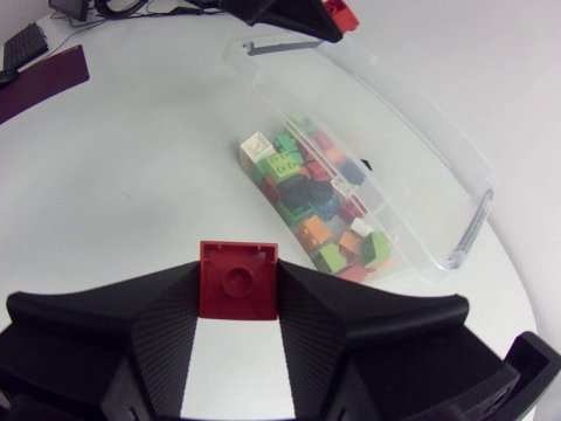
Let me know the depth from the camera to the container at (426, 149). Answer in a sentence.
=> The camera is 27.9cm from the container at (426, 149).
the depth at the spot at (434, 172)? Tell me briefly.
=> Estimated at 28.2cm.
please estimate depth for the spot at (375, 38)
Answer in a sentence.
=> It's roughly 49.0cm from the lens.
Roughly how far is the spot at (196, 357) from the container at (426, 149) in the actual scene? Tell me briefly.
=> approx 34.4cm
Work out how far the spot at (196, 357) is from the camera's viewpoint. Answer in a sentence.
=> The depth is 23.6cm.
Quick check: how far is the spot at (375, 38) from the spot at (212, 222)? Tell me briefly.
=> Approximately 54.0cm.
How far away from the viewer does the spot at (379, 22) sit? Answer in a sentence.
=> I'd estimate 45.8cm.
